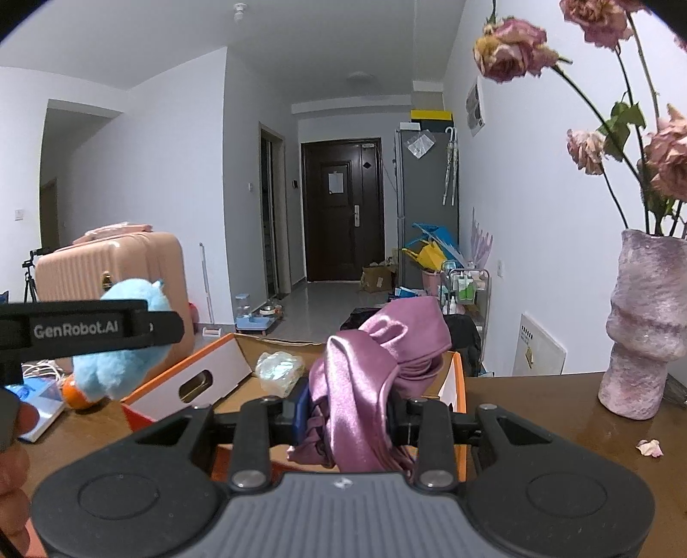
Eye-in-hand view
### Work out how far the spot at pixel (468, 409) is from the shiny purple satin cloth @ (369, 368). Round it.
From the spot at pixel (468, 409) to the shiny purple satin cloth @ (369, 368) it is 31 centimeters.

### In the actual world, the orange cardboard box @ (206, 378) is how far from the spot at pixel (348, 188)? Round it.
Taking depth into account, the orange cardboard box @ (206, 378) and the spot at pixel (348, 188) are 441 centimeters apart.

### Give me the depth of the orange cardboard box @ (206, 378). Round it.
In camera coordinates, the orange cardboard box @ (206, 378) has a depth of 39 centimeters.

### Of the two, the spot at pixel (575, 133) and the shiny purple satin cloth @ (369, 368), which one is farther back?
Ranking the spot at pixel (575, 133) and the shiny purple satin cloth @ (369, 368) by depth, the farther comes out as the spot at pixel (575, 133).

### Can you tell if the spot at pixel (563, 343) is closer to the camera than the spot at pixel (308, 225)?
yep

